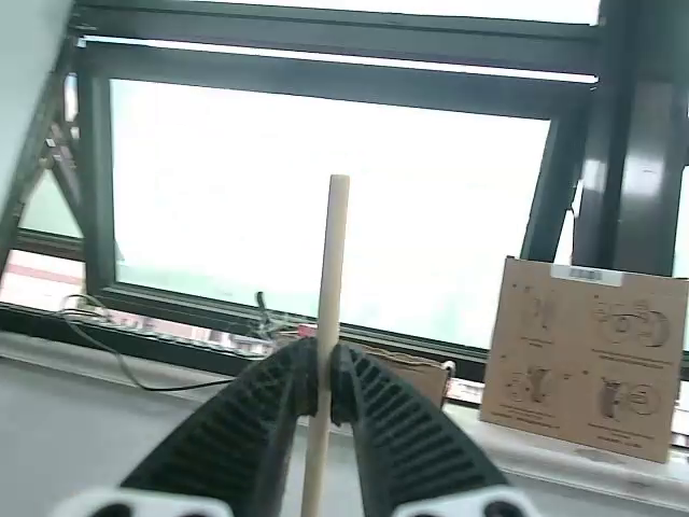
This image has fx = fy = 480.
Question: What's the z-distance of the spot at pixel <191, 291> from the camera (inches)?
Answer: 28.3 inches

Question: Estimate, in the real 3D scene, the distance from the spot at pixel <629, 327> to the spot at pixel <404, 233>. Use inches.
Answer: 11.6 inches

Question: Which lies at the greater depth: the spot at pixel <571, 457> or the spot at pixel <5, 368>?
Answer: The spot at pixel <5, 368>

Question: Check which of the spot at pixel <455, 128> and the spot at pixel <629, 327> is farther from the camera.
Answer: The spot at pixel <455, 128>

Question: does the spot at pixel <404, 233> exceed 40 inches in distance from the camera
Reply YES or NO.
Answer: NO

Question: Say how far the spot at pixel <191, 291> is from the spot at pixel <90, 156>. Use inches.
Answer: 9.5 inches

